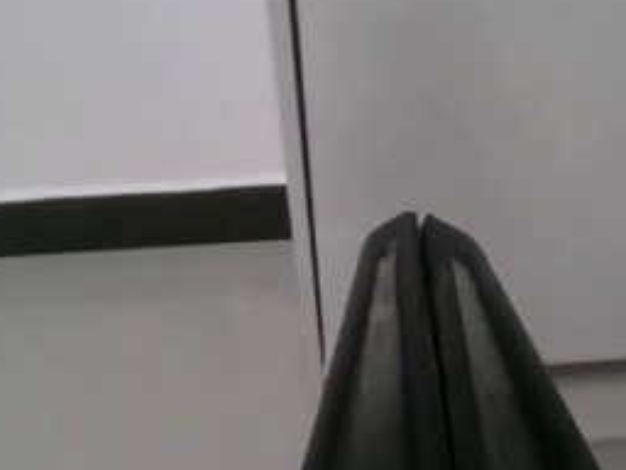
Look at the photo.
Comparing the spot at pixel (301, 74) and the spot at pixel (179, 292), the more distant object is the spot at pixel (179, 292).
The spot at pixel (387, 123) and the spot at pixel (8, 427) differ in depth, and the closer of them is the spot at pixel (387, 123).
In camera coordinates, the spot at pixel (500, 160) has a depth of 13.8 inches.
